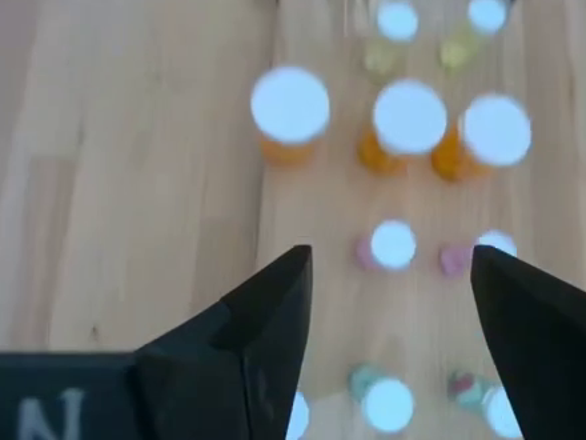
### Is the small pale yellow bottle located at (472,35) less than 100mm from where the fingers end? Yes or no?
no

